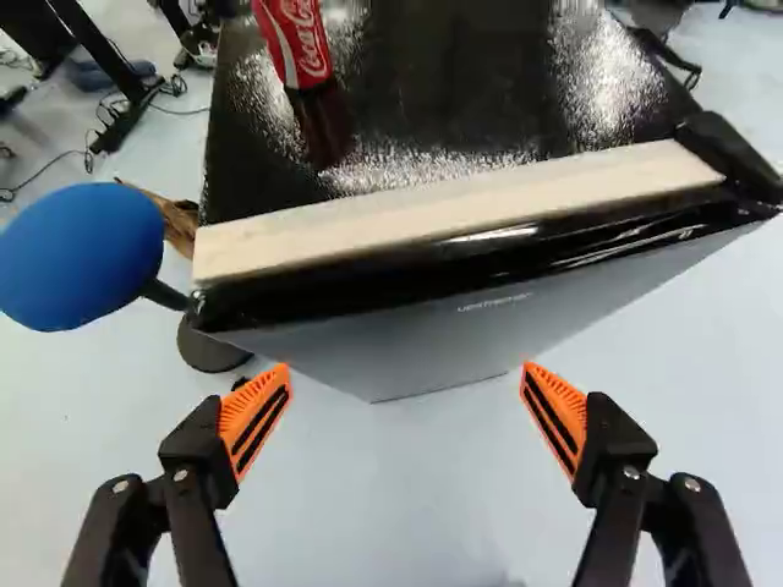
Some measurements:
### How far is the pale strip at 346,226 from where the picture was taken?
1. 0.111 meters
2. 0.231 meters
2

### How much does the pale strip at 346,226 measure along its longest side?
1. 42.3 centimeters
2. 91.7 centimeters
1

